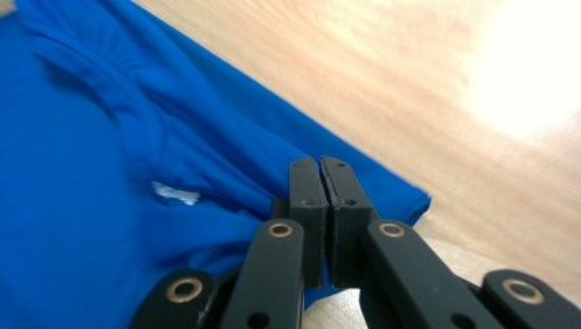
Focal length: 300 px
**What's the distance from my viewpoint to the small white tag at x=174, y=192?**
The camera is 6.4 in from the small white tag at x=174, y=192.

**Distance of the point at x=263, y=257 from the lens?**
About 2.4 in.

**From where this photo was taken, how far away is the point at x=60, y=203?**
Looks like 6.4 in.

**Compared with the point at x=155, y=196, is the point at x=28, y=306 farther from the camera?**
No

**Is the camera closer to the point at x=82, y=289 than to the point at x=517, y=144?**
Yes

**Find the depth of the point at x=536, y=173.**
Roughly 6.1 in.

